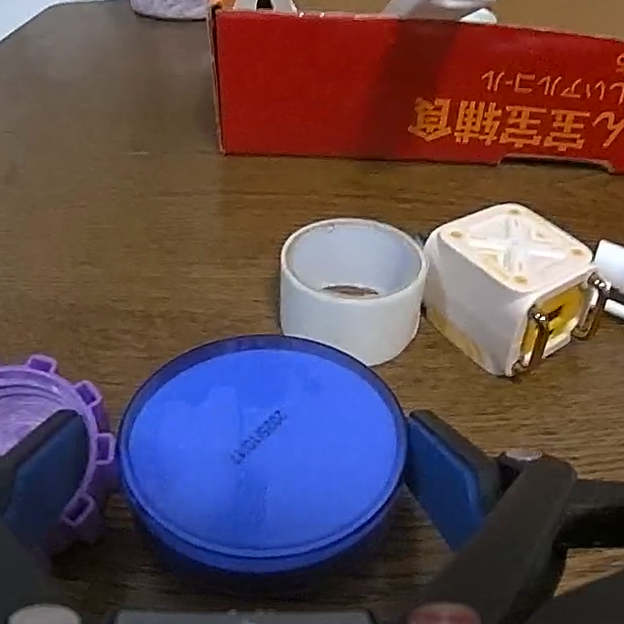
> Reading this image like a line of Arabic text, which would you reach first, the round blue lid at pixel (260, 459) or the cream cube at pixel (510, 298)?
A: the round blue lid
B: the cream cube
B
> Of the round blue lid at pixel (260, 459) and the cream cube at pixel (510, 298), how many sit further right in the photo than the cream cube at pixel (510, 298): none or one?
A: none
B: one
A
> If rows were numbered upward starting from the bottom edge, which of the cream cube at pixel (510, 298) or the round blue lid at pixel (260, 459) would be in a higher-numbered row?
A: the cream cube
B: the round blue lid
A
